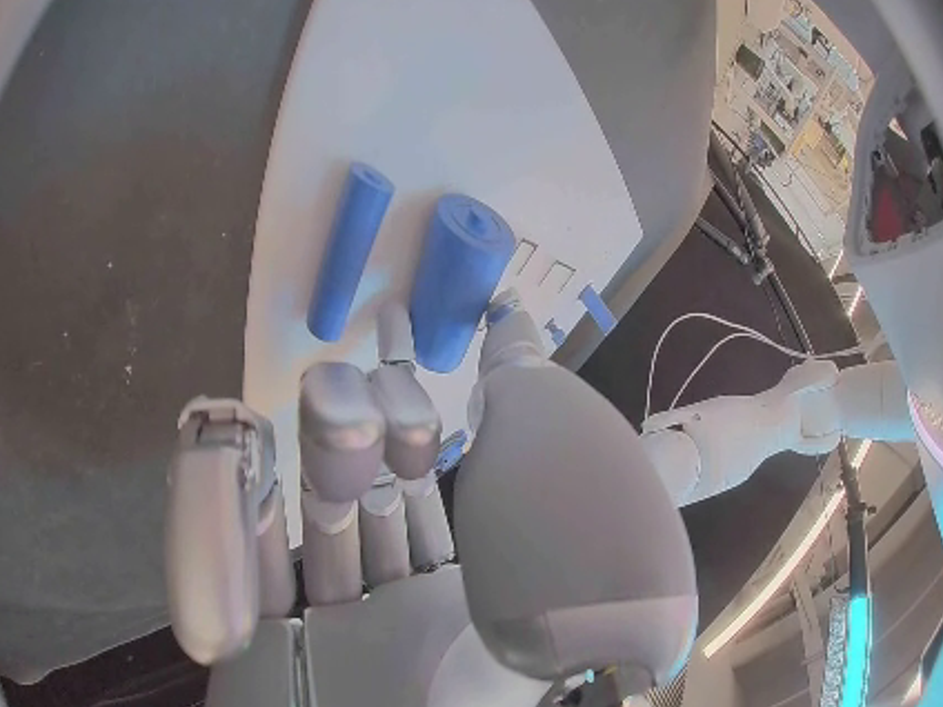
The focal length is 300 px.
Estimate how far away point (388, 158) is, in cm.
8.3
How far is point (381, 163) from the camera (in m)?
0.083
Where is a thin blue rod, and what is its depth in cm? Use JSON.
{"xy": [350, 250], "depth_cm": 8.3}
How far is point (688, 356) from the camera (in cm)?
60.1
